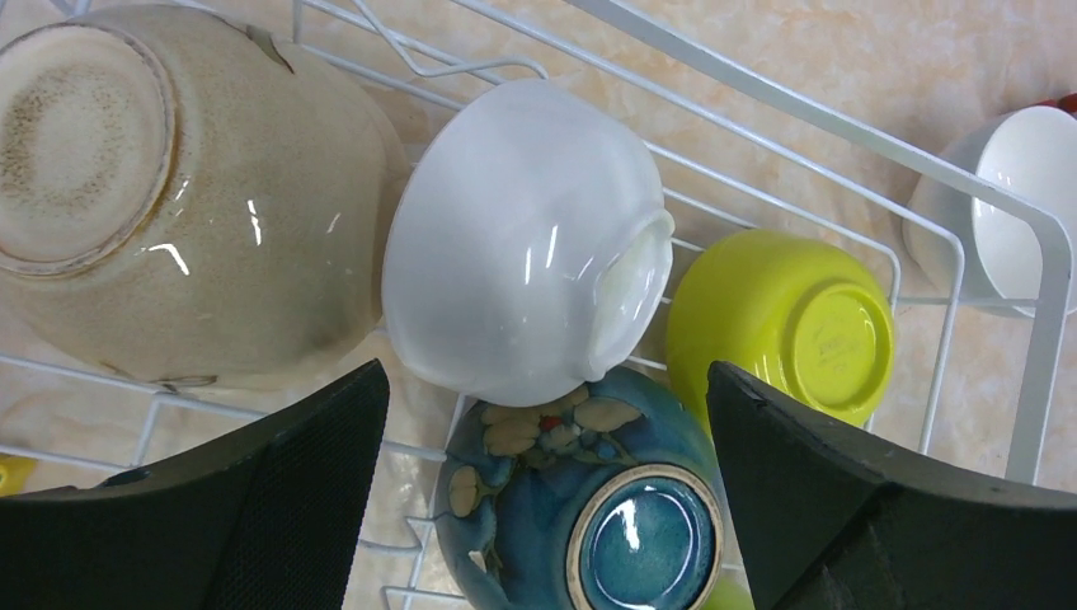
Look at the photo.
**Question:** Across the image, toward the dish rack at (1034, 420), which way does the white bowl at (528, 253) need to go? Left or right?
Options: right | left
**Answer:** right

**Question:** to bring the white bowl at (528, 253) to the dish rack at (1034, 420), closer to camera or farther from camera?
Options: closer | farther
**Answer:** farther

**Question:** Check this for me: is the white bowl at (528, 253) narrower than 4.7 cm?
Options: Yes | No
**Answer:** No

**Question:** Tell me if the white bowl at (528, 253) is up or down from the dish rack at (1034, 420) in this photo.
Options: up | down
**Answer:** up

